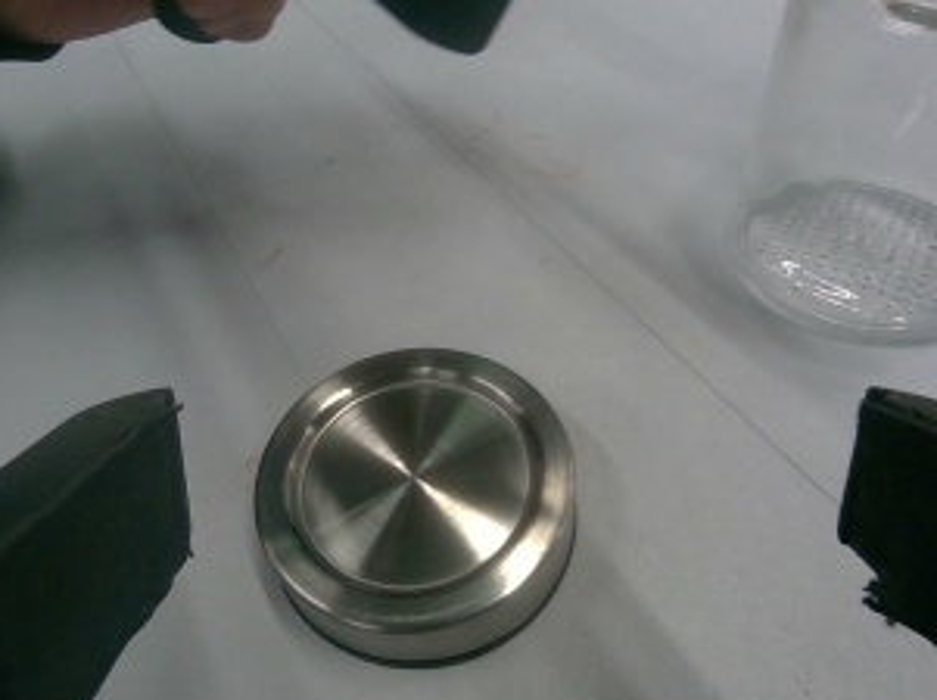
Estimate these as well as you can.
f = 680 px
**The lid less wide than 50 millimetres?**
No

